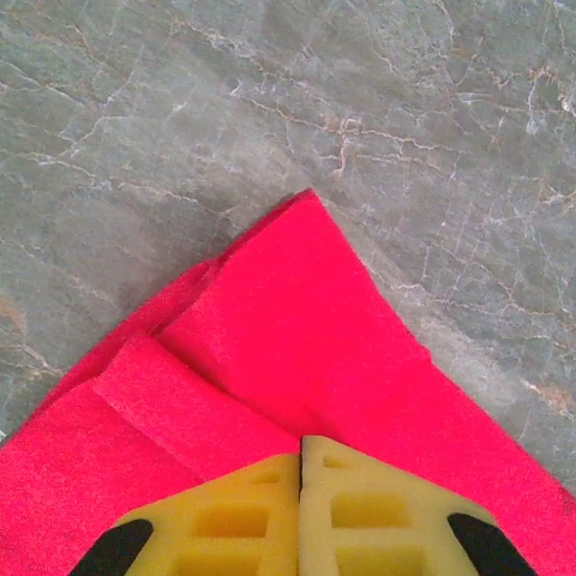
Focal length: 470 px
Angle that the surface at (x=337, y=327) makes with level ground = 4 deg
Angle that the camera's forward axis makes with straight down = 14 deg
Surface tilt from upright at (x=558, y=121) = 90 deg
